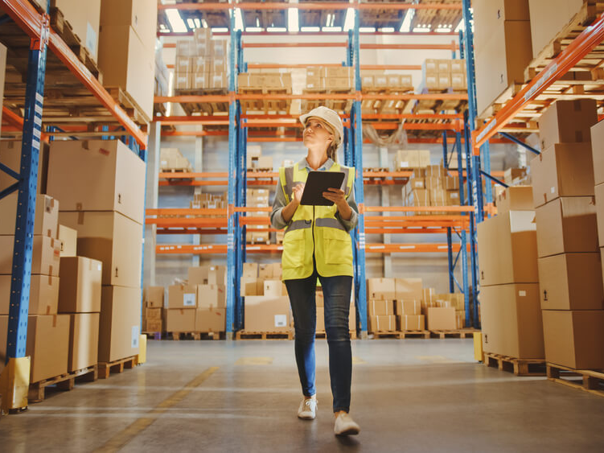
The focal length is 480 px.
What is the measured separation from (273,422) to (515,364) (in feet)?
9.45

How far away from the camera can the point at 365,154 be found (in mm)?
14506

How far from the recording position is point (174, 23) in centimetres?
1423

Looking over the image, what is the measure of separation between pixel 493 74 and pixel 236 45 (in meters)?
8.16

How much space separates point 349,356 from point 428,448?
0.54 meters

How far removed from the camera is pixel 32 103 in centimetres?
345

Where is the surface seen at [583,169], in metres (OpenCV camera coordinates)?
(2.37, -0.48, 4.09)

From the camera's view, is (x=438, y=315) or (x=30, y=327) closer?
(x=30, y=327)

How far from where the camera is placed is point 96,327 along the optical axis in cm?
442

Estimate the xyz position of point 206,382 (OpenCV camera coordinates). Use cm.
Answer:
(-84, 137, 422)

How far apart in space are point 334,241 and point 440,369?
3.15 meters

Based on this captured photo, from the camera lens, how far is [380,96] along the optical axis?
1076 centimetres

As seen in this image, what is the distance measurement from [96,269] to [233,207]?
233 inches

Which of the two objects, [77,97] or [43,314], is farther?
[77,97]

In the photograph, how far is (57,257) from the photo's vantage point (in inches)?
150

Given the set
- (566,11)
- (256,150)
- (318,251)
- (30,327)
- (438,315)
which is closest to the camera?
(318,251)

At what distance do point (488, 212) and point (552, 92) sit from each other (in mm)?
2716

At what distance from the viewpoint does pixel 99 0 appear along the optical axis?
15.2 feet

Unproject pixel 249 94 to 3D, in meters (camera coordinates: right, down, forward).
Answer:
(-1.18, -2.97, 10.82)

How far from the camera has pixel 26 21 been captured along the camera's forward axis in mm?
3270

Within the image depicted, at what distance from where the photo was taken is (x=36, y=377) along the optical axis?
3.38 meters

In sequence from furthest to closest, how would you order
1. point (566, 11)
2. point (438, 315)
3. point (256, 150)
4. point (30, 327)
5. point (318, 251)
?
point (256, 150)
point (438, 315)
point (566, 11)
point (30, 327)
point (318, 251)

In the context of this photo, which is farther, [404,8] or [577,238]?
[404,8]
